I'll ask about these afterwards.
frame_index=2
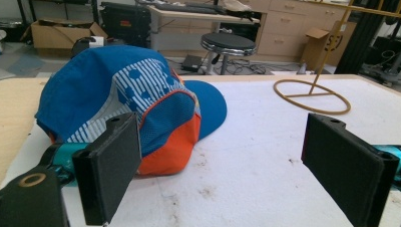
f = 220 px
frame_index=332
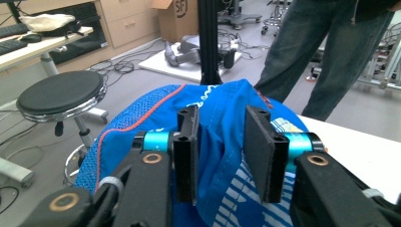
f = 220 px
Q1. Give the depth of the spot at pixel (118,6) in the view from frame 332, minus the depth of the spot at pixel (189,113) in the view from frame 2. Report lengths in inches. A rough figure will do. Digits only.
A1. 85

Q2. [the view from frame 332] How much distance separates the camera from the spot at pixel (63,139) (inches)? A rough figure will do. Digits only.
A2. 57

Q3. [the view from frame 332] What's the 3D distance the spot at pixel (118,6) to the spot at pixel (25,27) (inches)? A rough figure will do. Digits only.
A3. 54

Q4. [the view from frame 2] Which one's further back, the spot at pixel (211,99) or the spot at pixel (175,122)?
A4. spot at pixel (211,99)

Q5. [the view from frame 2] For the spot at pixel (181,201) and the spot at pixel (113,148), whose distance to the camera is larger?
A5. spot at pixel (181,201)

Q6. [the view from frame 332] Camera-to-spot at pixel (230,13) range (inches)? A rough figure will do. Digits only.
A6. 137

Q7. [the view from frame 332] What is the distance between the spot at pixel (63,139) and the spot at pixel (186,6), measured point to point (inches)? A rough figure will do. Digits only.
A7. 82

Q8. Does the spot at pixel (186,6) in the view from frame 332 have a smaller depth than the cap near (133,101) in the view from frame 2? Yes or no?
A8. No

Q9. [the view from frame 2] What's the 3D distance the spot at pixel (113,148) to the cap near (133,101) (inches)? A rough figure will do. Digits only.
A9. 5

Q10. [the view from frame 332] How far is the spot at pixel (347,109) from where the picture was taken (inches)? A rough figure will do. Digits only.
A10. 63

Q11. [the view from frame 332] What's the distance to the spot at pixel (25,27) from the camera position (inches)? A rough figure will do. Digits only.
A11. 48

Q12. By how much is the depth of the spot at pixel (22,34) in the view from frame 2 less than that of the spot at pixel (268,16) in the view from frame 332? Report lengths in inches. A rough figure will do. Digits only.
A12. 49

